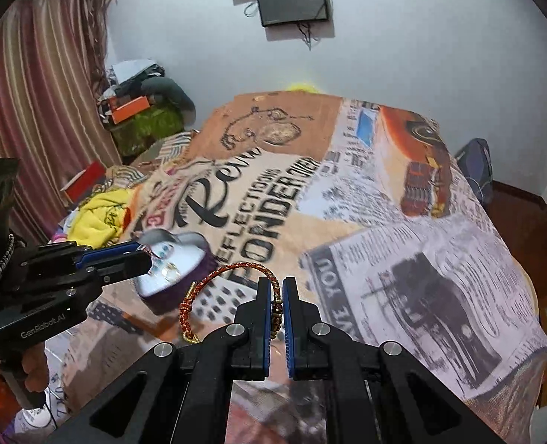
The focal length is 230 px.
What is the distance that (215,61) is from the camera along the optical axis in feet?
4.260

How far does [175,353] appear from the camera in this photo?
63mm

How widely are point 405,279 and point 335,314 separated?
0.289 feet

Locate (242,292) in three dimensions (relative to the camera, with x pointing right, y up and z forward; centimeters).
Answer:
(-3.4, -7.6, 24.0)

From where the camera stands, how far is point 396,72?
0.985 metres

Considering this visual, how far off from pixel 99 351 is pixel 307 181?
14.90 inches

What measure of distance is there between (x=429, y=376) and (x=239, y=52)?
1.679 metres

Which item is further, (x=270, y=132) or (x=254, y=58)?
(x=254, y=58)

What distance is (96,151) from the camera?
141.3 cm

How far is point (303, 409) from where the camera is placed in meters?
0.146

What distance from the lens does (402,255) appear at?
0.233 m

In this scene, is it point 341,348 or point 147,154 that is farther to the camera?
point 147,154

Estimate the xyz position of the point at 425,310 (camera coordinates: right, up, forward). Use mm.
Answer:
(149, -85, 176)

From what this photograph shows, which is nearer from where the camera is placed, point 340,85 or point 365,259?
point 365,259

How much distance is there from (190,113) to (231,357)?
1.973 metres

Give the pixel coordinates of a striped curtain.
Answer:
(37, 94)

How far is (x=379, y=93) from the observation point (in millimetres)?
1120

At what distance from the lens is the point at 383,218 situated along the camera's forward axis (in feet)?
0.931

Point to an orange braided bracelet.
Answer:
(220,280)
